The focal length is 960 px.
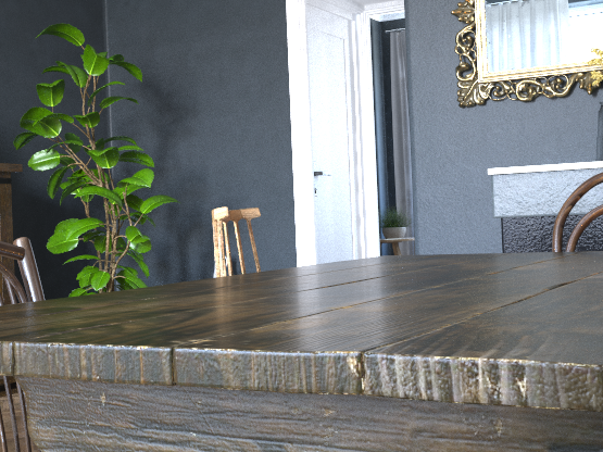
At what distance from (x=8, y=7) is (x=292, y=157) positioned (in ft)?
6.11

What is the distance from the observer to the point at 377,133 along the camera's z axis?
33.9 ft

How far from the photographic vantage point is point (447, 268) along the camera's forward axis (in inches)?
66.3

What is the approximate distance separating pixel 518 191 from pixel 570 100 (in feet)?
2.31

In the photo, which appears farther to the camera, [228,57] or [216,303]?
[228,57]

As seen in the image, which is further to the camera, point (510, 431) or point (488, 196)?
point (488, 196)

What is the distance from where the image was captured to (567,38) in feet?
12.4

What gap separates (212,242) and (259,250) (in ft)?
1.09

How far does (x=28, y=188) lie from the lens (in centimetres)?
558

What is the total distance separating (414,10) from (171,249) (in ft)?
8.51

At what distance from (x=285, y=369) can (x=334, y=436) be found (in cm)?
20

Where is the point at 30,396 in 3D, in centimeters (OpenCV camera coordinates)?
(-29, 19, 104)

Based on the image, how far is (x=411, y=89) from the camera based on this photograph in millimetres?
4114

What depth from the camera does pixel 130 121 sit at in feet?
20.3

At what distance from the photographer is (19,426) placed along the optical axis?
4023 millimetres

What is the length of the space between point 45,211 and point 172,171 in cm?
84

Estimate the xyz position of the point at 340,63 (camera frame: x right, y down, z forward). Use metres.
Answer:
(0.25, -1.05, 6.22)

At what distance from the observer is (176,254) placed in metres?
6.05

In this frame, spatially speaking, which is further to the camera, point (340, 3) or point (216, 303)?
point (340, 3)

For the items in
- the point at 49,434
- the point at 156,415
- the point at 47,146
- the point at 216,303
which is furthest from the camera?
the point at 47,146

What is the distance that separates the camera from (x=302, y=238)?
5602 millimetres

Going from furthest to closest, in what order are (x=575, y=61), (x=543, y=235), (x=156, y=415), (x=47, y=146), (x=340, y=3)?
(x=340, y=3) → (x=47, y=146) → (x=575, y=61) → (x=543, y=235) → (x=156, y=415)

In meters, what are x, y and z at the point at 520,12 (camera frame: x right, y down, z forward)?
(0.87, -0.85, 3.87)
